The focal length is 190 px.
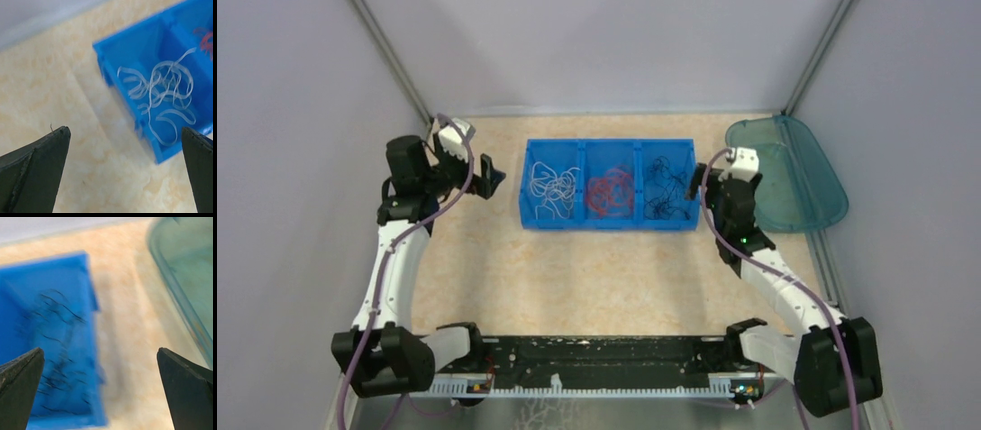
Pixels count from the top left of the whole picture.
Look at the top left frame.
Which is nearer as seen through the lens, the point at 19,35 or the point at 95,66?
the point at 95,66

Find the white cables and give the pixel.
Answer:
(164, 93)

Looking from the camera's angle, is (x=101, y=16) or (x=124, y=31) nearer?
(x=124, y=31)

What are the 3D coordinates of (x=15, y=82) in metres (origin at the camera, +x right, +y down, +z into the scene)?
(-0.214, -0.056, 0.475)

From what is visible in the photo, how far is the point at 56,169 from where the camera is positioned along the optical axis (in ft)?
0.407

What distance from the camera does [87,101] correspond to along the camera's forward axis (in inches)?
17.19

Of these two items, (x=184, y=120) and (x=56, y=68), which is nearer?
(x=184, y=120)

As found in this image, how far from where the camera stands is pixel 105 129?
1.343ft

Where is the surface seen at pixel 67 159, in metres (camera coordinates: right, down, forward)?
(-0.079, 0.108, 0.399)

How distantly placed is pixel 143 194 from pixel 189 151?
0.274 meters

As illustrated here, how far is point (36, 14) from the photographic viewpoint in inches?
20.17

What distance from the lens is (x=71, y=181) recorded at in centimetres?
38.4

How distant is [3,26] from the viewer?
0.502 m

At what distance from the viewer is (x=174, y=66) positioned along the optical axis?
0.369 meters

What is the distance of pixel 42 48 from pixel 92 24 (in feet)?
0.468

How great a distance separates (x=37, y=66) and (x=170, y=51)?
0.316 meters

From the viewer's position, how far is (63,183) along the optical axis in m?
0.385

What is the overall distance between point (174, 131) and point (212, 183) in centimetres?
30.5
